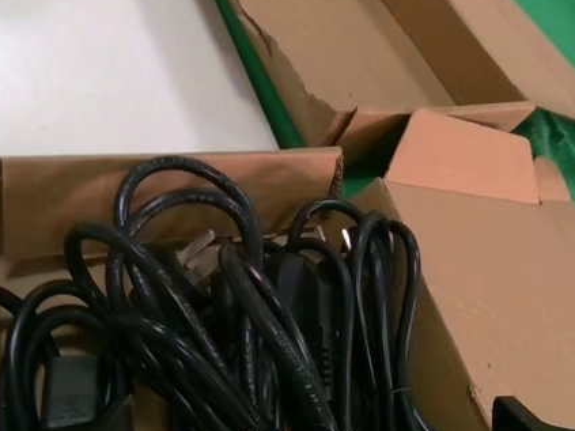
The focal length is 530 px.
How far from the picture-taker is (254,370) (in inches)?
7.58

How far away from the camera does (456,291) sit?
29.8 cm

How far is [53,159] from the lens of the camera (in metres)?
0.21

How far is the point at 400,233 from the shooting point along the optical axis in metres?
0.28

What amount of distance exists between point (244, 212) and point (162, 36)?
20.3 centimetres

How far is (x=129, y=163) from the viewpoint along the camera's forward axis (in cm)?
22.8

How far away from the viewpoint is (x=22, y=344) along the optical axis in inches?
8.20

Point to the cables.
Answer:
(244,322)

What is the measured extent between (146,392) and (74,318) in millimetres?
46

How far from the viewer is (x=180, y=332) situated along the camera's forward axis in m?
0.20

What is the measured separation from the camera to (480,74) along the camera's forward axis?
0.44 metres

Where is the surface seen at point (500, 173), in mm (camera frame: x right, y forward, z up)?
(152, 381, 30)

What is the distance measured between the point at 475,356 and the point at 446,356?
1.5 centimetres

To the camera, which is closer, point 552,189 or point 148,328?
point 148,328

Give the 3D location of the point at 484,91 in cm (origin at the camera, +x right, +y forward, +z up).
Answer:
(16.2, 43.7, 10.2)

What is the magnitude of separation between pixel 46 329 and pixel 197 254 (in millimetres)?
74

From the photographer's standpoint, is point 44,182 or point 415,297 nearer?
point 44,182

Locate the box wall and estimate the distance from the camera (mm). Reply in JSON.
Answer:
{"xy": [162, 181], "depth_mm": 239}

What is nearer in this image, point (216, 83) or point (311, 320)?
point (311, 320)
